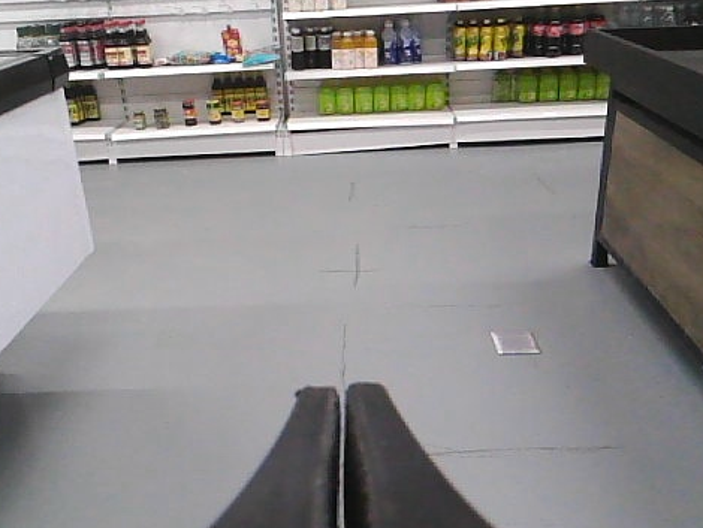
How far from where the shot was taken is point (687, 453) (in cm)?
159.5

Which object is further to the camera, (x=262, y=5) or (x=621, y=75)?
(x=262, y=5)

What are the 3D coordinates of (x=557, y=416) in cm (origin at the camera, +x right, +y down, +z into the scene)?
(47.3, 35.3, 173.8)

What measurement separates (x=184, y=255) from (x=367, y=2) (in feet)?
6.892

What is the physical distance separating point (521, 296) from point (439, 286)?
0.862 ft

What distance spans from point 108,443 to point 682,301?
1.397 metres

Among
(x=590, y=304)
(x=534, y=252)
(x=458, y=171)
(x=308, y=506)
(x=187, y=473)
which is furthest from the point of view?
(x=458, y=171)

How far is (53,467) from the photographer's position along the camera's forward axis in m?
1.585

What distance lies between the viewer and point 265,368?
191.3cm

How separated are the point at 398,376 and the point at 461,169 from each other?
1951 mm

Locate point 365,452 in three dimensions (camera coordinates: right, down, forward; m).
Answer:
(0.001, 0.020, 0.080)

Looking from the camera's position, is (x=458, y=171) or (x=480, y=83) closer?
(x=458, y=171)

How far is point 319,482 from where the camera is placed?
0.231 ft

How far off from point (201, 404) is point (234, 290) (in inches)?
25.59

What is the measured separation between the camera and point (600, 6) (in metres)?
3.995

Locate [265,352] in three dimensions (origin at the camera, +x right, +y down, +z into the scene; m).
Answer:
(-0.234, 0.239, 1.998)

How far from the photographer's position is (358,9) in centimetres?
382.6

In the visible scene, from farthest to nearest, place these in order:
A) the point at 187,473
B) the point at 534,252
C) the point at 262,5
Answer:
the point at 262,5, the point at 534,252, the point at 187,473

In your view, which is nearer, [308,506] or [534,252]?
[308,506]

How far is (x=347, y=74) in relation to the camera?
154.22 inches

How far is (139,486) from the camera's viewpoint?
1517mm

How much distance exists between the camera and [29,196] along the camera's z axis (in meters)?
1.495

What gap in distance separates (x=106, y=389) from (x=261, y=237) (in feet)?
3.543
